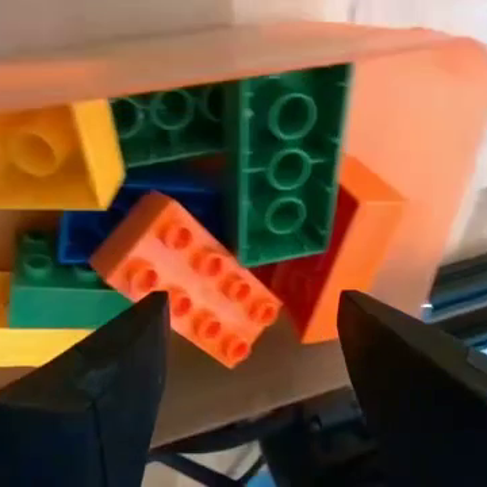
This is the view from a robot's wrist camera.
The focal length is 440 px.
<question>gripper too close to the green block at (62, 298). which way should it move sideways, left or right?</question>
<answer>right</answer>
<question>Across the image, toward the green block at (62, 298), which way does the orange brick at (158, 254) need to go? Left or right?</question>
<answer>left</answer>
<question>Would the fingertips end up short of the orange brick at (158, 254) if the gripper moved forward exactly 0.07 m? Write 1 for yes and 0 for no.</question>
<answer>0</answer>
<question>If you had to move the green brick at (168, 121) by hand to line it up with the gripper, which sideways direction in the image would you move it?</question>
<answer>right</answer>
<question>Toward the green block at (62, 298) in the image: is the green brick at (168, 121) moved up or down?</question>
<answer>down</answer>
<question>In the image, going from the green brick at (168, 121) to the orange brick at (158, 254), is the direction up or down?</question>
<answer>down</answer>
